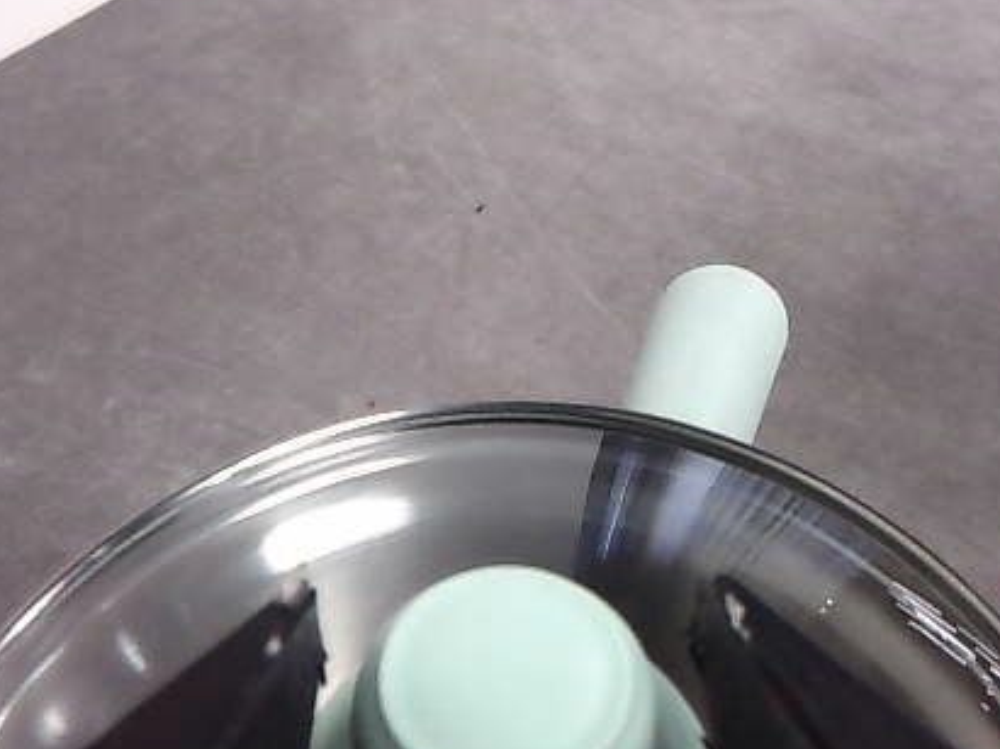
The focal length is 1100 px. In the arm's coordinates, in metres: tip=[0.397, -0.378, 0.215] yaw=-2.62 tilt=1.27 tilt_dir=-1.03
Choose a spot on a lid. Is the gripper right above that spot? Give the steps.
Lid: pixel (641, 507)
Where the gripper would land: (518, 616)
Gap right in the image ≈ 0.019 m
Gap up in the image ≈ 0.053 m
Image right, in the arm's axes = (cos(yaw), sin(yaw)) = (cos(-2.62), sin(-2.62)) = (-0.867, -0.498)
Image up, in the arm's axes = (-sin(yaw), cos(yaw)) = (0.498, -0.867)
Move = gap right * image right + gap up * image up = 0.019 * (-0.867, -0.498) + 0.053 * (0.498, -0.867) = (0.010, -0.055) m
New position = tip + move = (0.397, -0.378) + (0.010, -0.055) = (0.407, -0.433) m
Length of the move = sqrt(0.010^2 + (-0.055)^2) = 0.056 m
Lined up (within 0.02 m)? 0.056 >= 0.02, so no
